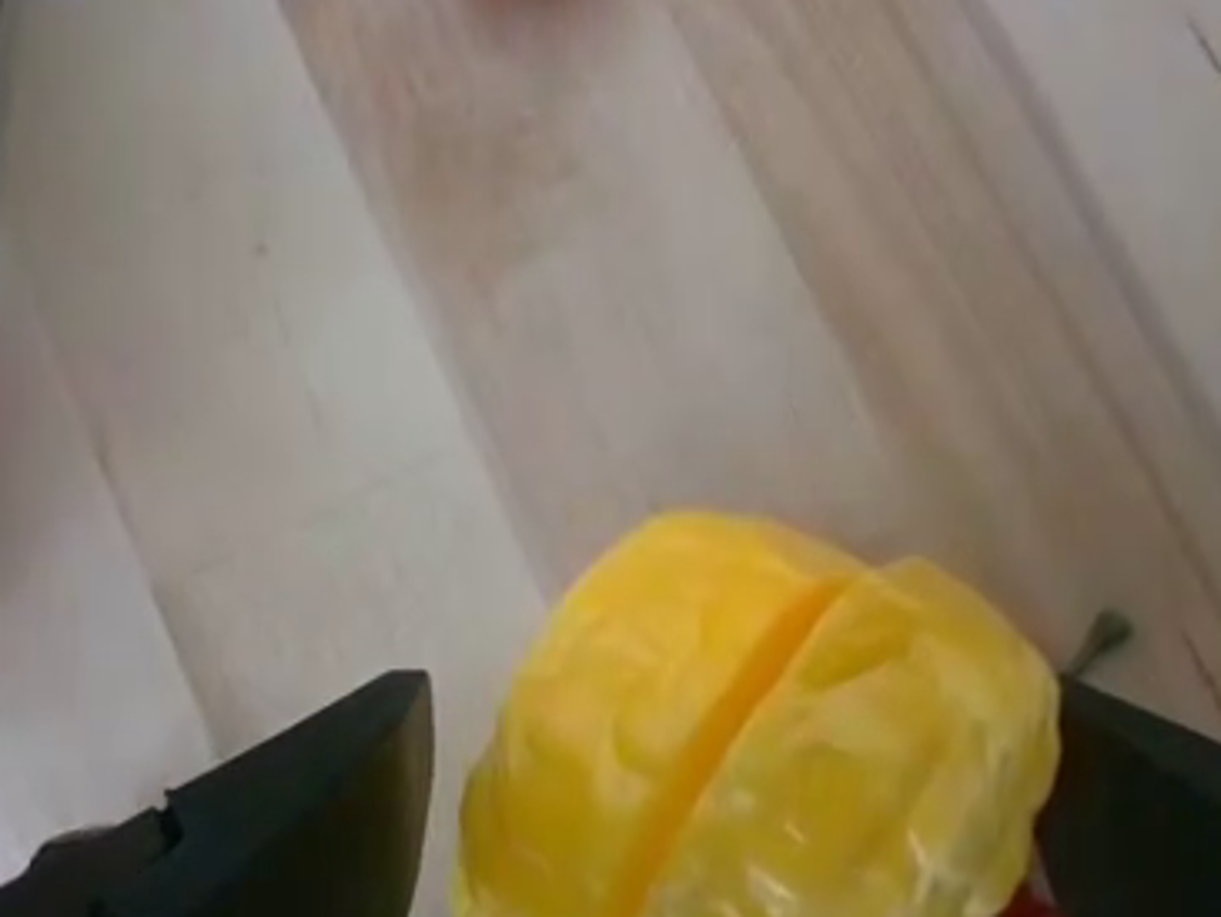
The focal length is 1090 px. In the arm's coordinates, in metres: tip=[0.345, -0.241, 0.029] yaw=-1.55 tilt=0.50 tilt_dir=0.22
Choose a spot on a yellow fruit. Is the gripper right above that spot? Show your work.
Yellow fruit: pixel (754, 804)
Going straight down, the gripper lands at: (727, 719)
Gap right in the image ≈ 0.002 m
Gap up in the image ≈ -0.006 m
Image right, in the arm's axes = (cos(yaw), sin(yaw)) = (cos(-1.55), sin(-1.55)) = (0.021, -1.000)
Image up, in the arm's axes = (-sin(yaw), cos(yaw)) = (1.000, 0.021)
Move = gap right * image right + gap up * image up = 0.002 * (0.021, -1.000) + (-0.006) * (1.000, 0.021) = (-0.006, -0.002) m
Goal = tip + move = (0.345, -0.241) + (-0.006, -0.002) = (0.339, -0.243) m
Length of the move = sqrt((-0.006)^2 + (-0.002)^2) = 0.006 m
Lined up (within 0.02 m)? 0.006 < 0.02, so yes
